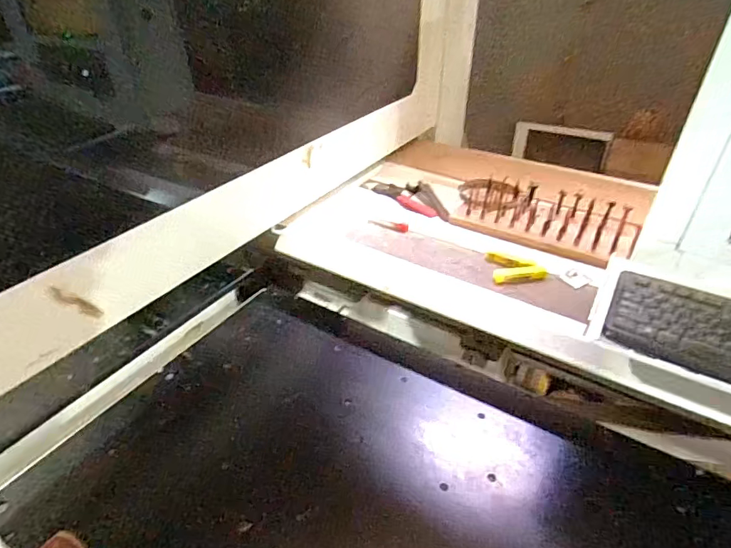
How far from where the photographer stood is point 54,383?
2.570 feet

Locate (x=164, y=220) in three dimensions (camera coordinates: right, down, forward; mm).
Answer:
(-313, -83, 723)

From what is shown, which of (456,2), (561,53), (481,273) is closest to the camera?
(481,273)

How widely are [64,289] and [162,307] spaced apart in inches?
11.81

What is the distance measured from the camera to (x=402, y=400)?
0.780m

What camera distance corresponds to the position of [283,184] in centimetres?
91.5

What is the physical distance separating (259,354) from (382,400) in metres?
0.243

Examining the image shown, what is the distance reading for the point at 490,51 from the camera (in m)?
2.448

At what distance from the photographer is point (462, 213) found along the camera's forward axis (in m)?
1.008

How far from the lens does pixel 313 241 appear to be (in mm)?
933

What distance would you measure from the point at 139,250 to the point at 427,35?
95.7cm

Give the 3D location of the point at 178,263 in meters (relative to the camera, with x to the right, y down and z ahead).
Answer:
(-0.309, -0.018, 0.771)

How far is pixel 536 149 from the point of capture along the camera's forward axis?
2.434m

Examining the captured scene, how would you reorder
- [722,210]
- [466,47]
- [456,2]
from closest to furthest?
[722,210]
[456,2]
[466,47]

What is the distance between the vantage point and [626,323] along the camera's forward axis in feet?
1.941

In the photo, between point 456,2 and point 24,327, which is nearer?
point 24,327

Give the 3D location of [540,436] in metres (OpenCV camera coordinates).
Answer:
(0.262, 0.242, 0.694)

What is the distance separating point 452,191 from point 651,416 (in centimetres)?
86.3

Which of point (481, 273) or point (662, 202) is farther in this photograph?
point (481, 273)

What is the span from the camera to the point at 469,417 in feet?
2.419

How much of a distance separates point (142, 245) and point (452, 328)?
0.775m

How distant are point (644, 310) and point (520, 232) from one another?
37.7 cm

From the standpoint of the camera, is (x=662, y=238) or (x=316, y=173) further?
(x=316, y=173)
